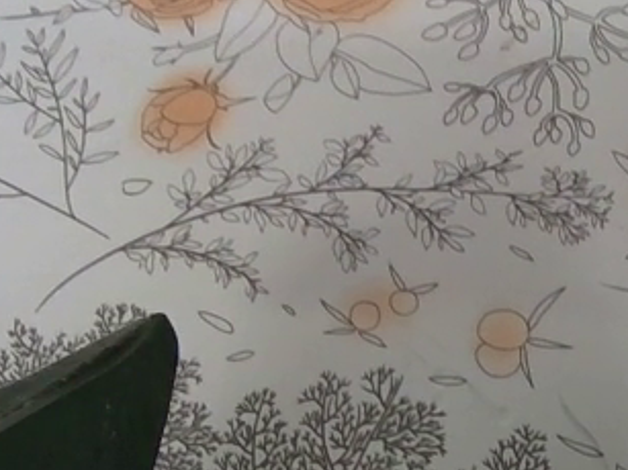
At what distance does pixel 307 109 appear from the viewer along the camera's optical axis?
7.67 inches

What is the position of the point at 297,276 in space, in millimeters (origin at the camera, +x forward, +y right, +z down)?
(183, -3, 9)

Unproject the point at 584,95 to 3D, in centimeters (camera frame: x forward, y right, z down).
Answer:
(18.3, 6.3, -3.3)

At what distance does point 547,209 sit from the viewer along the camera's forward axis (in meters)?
0.176

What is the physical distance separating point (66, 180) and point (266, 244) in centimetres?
5.2

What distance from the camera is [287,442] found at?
17.3 centimetres

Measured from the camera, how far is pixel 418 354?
0.173m

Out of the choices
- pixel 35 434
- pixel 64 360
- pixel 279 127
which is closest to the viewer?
pixel 35 434

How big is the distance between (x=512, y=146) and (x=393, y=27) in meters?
0.043

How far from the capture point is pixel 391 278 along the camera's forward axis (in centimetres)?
17.9

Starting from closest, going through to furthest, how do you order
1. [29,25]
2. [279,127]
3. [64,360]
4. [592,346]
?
1. [64,360]
2. [592,346]
3. [279,127]
4. [29,25]

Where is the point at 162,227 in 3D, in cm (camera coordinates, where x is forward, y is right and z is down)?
(19.3, -3.4, -0.2)

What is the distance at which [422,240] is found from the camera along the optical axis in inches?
7.10

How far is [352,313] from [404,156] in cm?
3.9

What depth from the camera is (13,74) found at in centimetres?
21.3

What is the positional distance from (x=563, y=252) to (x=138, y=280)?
0.316 feet

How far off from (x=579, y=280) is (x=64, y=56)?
138 millimetres

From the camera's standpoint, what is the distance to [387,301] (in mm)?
178

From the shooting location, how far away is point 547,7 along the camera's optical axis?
19.1cm

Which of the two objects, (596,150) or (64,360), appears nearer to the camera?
(64,360)

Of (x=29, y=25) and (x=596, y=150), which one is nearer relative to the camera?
(x=596, y=150)

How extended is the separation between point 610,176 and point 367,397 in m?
0.074

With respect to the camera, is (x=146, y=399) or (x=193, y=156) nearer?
(x=146, y=399)
